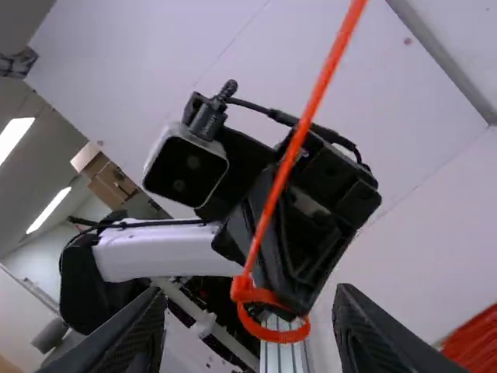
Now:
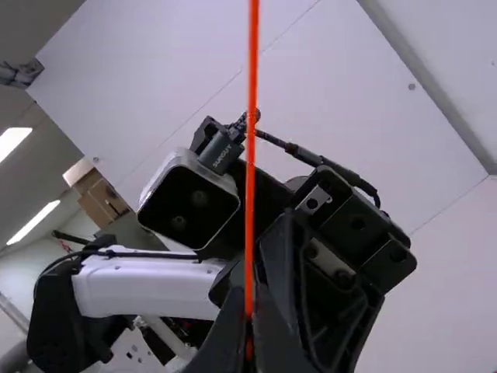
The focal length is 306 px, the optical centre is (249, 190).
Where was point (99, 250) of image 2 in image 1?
[113, 223]
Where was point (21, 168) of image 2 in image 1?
[29, 158]
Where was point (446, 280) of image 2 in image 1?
[445, 232]
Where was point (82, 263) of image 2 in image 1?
[100, 235]
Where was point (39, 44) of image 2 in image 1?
[30, 31]
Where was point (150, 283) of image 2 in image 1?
[161, 248]
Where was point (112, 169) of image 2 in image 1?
[117, 151]
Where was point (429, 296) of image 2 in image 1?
[429, 247]
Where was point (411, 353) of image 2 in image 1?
[412, 299]
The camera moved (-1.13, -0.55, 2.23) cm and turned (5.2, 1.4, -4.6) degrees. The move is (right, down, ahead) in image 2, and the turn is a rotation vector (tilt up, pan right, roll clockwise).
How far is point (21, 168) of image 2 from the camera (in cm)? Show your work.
Same point in image 1: (29, 158)
Lens distortion: small
Corrected for the turn = (29, 158) rotated by (-5.2, -1.4, 4.6) degrees = (22, 168)
Parallax in x = 22 - 21 = 1 px, too small to triangulate
Depth by eye ≈ 310.3 cm
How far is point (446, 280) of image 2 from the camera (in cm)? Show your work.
Same point in image 1: (445, 232)
Lens distortion: small
Corrected for the turn = (445, 232) rotated by (-5.2, -1.4, 4.6) degrees = (433, 275)
Parallax in x = 433 - 446 = -13 px
Pixels from centre = 433 - 249 = 184 px
Depth = (focal length · move right - pixels from centre · move ahead) / parallax = (306 · (-1.13) - 184 · 2.23) / (-13) = (-345.78 - 410.32) / (-13) = -756.1 / (-13) = 58.2 cm
